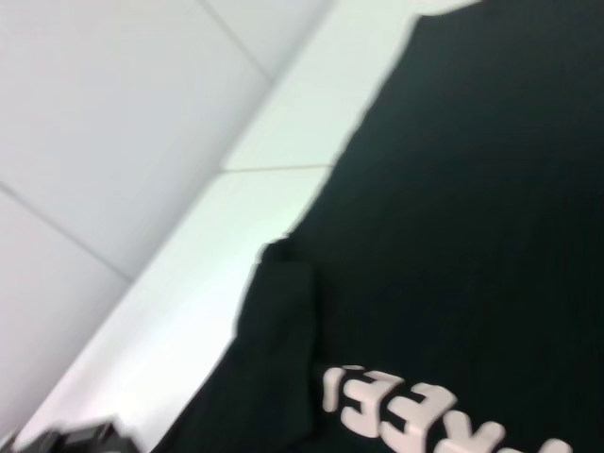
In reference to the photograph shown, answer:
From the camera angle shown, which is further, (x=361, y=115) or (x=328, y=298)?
(x=361, y=115)

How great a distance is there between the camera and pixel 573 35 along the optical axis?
511mm

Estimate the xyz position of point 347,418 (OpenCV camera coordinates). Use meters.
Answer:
(0.027, 0.129, 0.389)

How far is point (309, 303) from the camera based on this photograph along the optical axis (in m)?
0.487

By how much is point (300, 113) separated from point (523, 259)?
48.0 centimetres

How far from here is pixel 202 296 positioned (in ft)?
2.132

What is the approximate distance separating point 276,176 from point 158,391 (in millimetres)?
295

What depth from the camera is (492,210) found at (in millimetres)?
436

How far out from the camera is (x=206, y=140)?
0.920m

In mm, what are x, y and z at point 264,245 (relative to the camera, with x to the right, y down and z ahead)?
(-44, 18, 575)

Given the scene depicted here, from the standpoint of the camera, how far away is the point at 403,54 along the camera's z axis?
70.7 centimetres

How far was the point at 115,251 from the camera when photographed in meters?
0.851

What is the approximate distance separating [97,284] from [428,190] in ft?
1.794

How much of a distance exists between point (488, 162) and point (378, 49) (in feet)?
1.148

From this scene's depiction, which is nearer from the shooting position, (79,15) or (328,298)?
(328,298)

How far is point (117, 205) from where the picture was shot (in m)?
0.845
